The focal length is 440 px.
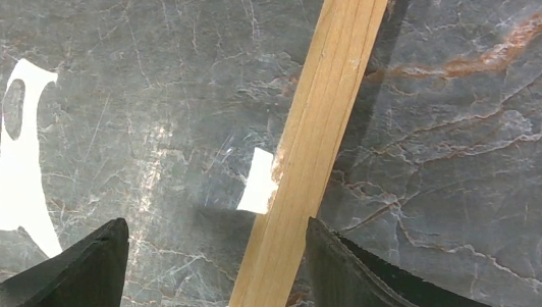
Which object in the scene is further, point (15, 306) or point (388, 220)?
point (388, 220)

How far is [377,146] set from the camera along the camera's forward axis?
0.165 meters

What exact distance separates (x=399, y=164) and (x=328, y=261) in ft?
0.196

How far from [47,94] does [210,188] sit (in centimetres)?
8.6

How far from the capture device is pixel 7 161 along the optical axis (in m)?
0.191

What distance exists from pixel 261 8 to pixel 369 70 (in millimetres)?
47

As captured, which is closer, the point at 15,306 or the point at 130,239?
the point at 15,306

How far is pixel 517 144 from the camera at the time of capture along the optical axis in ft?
0.519

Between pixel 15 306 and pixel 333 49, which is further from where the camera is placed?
pixel 333 49

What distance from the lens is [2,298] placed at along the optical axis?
7.5 centimetres

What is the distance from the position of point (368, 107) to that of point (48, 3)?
0.468 ft

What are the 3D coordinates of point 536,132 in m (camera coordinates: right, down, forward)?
(0.087, -0.007, 0.157)

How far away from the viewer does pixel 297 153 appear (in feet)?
0.530

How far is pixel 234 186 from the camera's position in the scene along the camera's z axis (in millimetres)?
174

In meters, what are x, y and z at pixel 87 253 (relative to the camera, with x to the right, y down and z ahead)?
(-0.045, 0.025, 0.103)

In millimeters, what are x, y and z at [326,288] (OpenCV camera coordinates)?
(15, 37, 121)

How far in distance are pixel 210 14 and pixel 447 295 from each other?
0.435ft

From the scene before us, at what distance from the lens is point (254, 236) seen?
0.170 metres

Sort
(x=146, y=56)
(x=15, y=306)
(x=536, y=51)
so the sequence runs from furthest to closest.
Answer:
1. (x=146, y=56)
2. (x=536, y=51)
3. (x=15, y=306)

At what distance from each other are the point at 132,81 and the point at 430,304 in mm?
144

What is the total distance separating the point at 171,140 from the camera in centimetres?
17.8

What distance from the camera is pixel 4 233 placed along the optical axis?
19.2 centimetres

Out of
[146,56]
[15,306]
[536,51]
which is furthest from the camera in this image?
[146,56]
